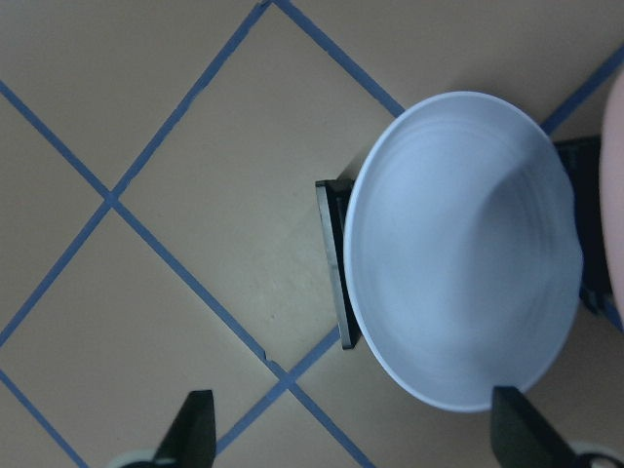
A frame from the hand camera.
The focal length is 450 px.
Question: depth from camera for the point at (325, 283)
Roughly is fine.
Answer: approx. 40 centimetres

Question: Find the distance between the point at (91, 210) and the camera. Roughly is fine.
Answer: approx. 44 centimetres

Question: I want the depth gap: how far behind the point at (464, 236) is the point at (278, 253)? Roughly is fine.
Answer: approx. 8 centimetres

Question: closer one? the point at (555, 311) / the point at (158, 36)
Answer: the point at (555, 311)

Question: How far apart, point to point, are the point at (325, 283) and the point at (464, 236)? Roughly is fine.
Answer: approx. 13 centimetres

